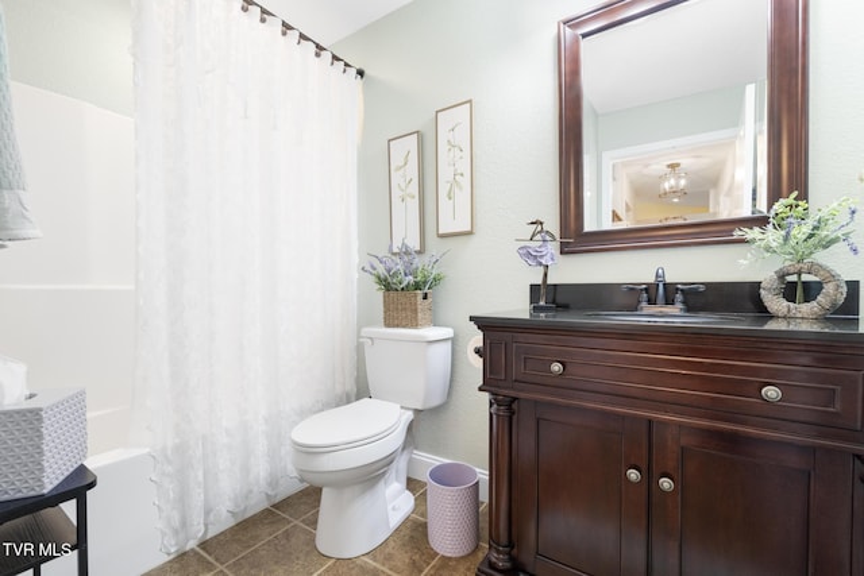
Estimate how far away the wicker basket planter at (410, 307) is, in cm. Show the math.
Edges: (382, 309), (432, 309)
Real span: about 24.3 cm
Apparent span = 432 - 382 = 50 px
Focal length: about 380 px
Distance from the camera = focal length * real span / apparent span = 380 * 24.3 / 50 = 184.7 cm
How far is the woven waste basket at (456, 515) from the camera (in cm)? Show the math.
Edges: (453, 462), (452, 558)
Real span: about 37.5 cm
Apparent span = sqrt((453 - 452)^2 + (558 - 462)^2) = 96 px
Distance from the camera = focal length * real span / apparent span = 380 * 37.5 / 96 = 148.4 cm
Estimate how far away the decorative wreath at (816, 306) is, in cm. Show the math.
Edges: (759, 290), (847, 290)
Real span: about 24.2 cm
Apparent span = 847 - 759 = 88 px
Distance from the camera = focal length * real span / apparent span = 380 * 24.2 / 88 = 104.5 cm
